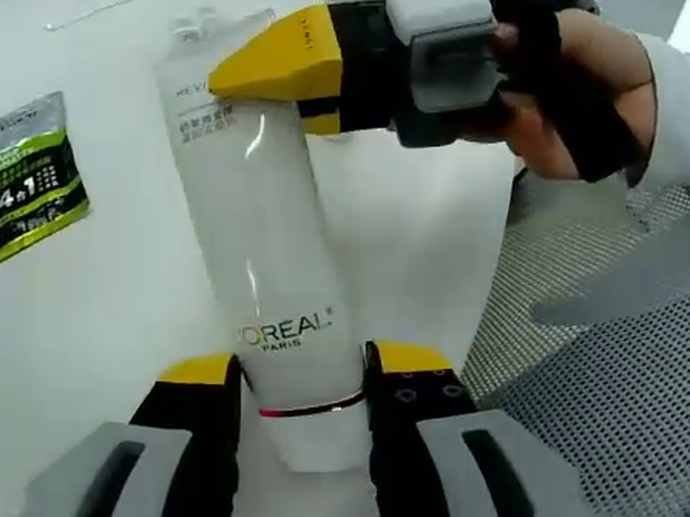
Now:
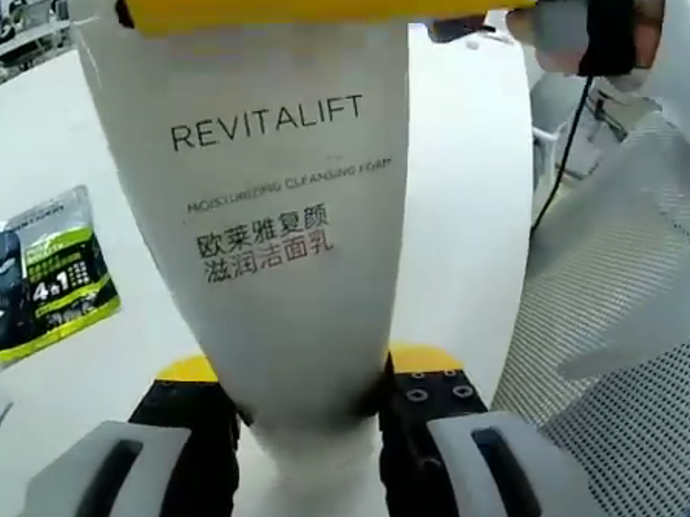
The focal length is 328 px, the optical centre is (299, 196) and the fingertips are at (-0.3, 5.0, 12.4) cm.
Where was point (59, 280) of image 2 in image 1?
[26, 185]
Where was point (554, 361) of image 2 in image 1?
[532, 309]
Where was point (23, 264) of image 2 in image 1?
out of view
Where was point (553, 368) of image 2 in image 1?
[530, 311]
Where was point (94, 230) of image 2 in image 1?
[67, 134]
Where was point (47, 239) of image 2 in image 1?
[16, 145]
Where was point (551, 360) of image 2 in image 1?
[529, 307]
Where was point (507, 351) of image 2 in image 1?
[486, 297]
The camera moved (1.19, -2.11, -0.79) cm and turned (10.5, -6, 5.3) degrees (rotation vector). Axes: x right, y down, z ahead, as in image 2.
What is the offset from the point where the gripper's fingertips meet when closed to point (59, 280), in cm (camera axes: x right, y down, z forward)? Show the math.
In image 1: (26, 185)
Lens distortion: too large to triangulate
Estimated depth: about 19.2 cm
Right of the camera: about -18.0 cm
Down from the camera: about 6.3 cm
Offset = (right, down, depth) - fingertips = (-18.0, 6.3, 19.2) - (-0.3, 5.0, 12.4) = (-17.7, 1.3, 6.8) cm
Between the fingers? no
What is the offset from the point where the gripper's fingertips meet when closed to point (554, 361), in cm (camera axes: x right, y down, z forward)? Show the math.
In image 1: (532, 309)
Lens distortion: too large to triangulate
Estimated depth: about 13.8 cm
Right of the camera: about 16.0 cm
Down from the camera: about 10.3 cm
Offset = (right, down, depth) - fingertips = (16.0, 10.3, 13.8) - (-0.3, 5.0, 12.4) = (16.3, 5.3, 1.4) cm
Between the fingers? no
